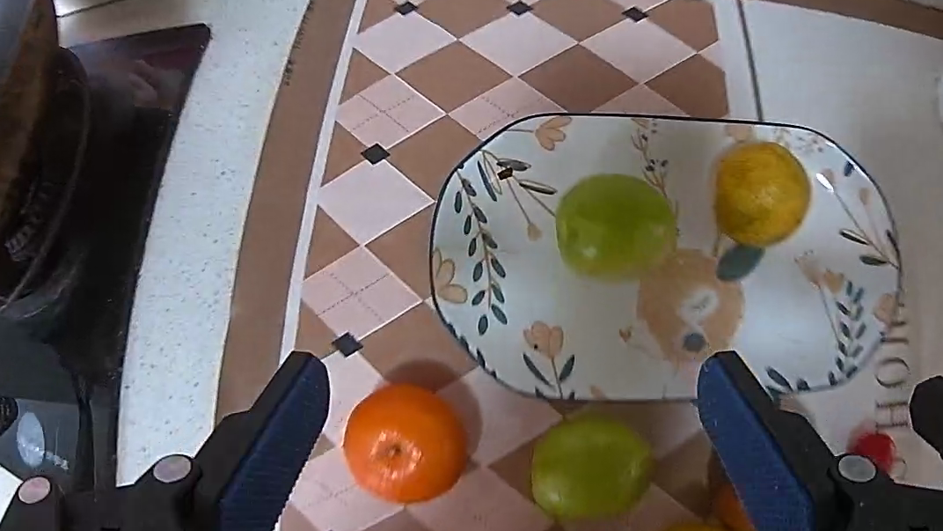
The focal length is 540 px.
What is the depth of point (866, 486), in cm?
6.3
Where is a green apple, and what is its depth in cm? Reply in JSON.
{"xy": [615, 224], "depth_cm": 24.8}
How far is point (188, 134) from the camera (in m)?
0.348
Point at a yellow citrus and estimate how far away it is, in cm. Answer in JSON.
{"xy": [760, 194], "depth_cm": 25.1}
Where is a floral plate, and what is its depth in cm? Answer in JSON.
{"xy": [851, 315], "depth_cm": 26.8}
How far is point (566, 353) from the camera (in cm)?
27.6
